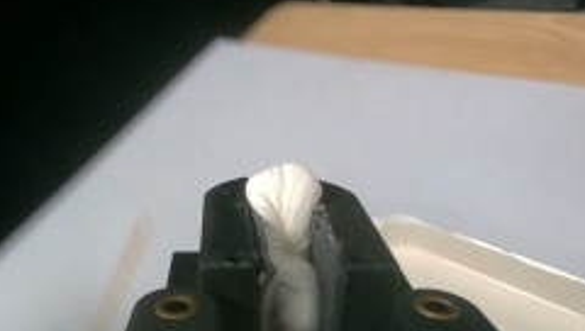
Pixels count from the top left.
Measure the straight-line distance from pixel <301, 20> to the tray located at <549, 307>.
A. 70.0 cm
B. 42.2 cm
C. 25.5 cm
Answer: B
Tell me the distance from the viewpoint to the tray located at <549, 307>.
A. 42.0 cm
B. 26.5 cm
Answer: B
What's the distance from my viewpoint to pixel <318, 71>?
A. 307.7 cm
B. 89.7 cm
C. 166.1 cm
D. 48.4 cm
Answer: D
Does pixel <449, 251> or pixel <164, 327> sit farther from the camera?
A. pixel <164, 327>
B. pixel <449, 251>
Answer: B
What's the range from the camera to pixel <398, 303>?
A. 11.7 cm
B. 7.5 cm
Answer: B
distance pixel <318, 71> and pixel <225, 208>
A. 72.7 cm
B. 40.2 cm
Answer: B
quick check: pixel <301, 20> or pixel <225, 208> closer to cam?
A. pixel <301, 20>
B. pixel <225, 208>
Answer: B
